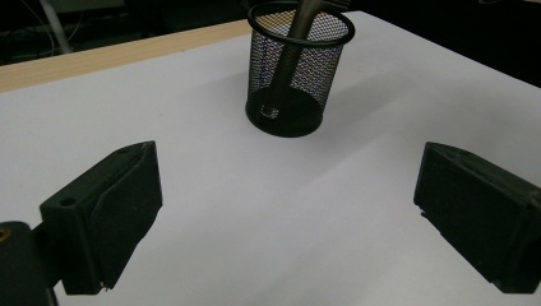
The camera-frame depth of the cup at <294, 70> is 22.4 cm.
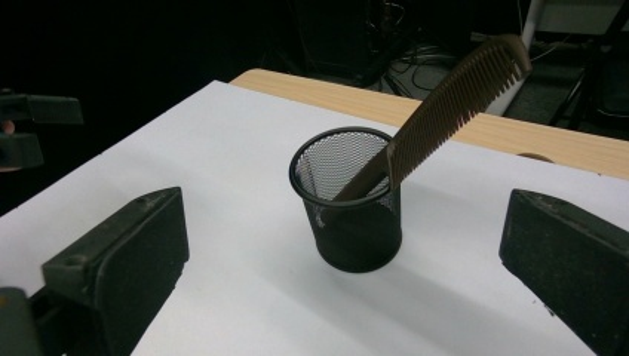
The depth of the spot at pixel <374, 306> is 26.5 cm.
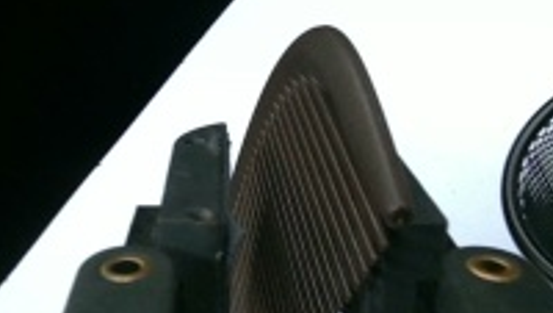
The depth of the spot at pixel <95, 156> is 130.4 cm.
